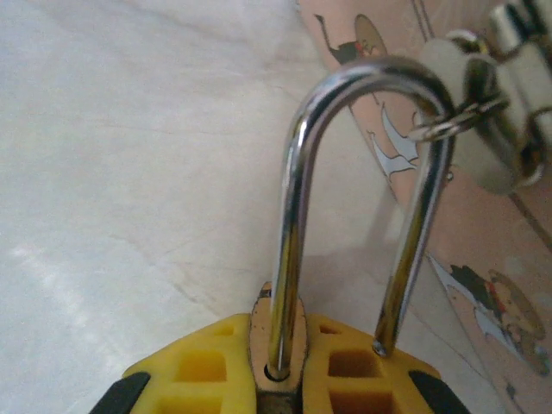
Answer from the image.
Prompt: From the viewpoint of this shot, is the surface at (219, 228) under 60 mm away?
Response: No.

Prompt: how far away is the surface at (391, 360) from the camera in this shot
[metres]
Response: Roughly 0.066 m.

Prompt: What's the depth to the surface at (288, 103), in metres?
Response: Depth: 0.099 m.

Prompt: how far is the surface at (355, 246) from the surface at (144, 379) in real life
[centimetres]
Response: Straight line: 6.5 cm.

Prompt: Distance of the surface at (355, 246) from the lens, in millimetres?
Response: It's about 100 mm away.

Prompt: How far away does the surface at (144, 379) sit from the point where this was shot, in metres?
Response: Roughly 0.062 m.

